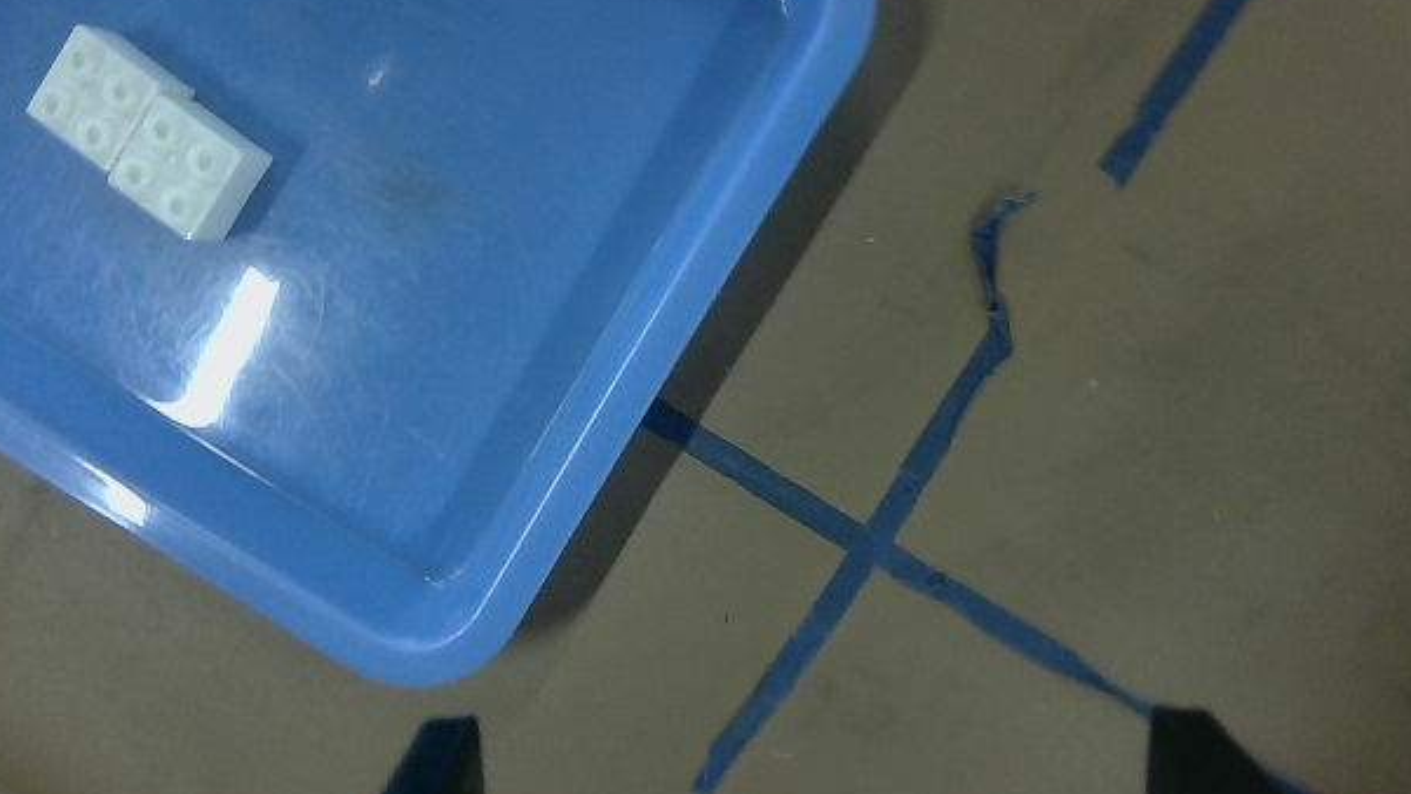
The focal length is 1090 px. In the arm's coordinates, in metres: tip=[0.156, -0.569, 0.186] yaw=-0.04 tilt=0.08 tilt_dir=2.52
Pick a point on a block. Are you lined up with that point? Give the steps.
Block: pixel (99, 88)
Going straight down, the gripper lands at: (809, 486)
Error right in the image ~ -0.211 m
Error up in the image ~ 0.128 m
Image right, in the arm's axes = (cos(yaw), sin(yaw)) = (cos(-0.04), sin(-0.04)) = (0.999, -0.040)
Image up, in the arm's axes = (-sin(yaw), cos(yaw)) = (0.040, 0.999)
Move = error right * image right + error up * image up = -0.211 * (0.999, -0.040) + 0.128 * (0.040, 0.999) = (-0.206, 0.136) m
Goal = tip + move = (0.156, -0.569) + (-0.206, 0.136) = (-0.050, -0.433) m
Distance to move = sqrt((-0.206)**2 + 0.136**2) = 0.247 m
Lined up (within 0.02 m)? 0.247 >= 0.02, so no
